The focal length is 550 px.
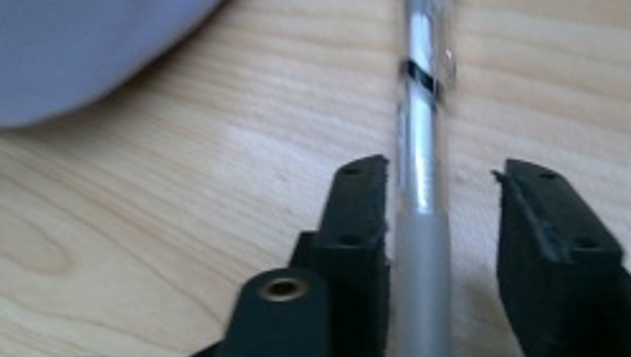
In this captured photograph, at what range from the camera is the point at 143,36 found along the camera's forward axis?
138mm

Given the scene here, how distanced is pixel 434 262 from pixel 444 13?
0.082m

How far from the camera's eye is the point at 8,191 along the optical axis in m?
0.145

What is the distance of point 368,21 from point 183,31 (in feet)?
0.161

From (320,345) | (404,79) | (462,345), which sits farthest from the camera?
(404,79)

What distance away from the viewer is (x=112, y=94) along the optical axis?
0.508 ft

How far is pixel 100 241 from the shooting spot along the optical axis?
134mm

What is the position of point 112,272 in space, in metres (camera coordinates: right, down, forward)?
(-0.044, 0.021, 0.129)

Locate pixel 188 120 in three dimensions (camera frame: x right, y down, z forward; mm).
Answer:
(-31, -15, 147)

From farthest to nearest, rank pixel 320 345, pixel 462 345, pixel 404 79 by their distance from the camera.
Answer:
pixel 404 79
pixel 462 345
pixel 320 345

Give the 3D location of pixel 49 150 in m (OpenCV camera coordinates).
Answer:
(-0.065, -0.007, 0.149)

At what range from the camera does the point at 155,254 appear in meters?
0.130

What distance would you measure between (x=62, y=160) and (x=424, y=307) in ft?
0.335

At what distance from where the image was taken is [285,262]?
4.86 inches

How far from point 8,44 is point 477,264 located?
0.342 feet

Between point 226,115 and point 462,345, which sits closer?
point 462,345

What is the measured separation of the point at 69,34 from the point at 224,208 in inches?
1.92

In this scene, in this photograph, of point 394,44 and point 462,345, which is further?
point 394,44

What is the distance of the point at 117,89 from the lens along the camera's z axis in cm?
15.6

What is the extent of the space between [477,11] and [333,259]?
0.347ft

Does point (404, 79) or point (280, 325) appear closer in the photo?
point (280, 325)

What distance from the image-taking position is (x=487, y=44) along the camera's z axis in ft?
0.475

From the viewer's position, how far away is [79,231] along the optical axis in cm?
13.6
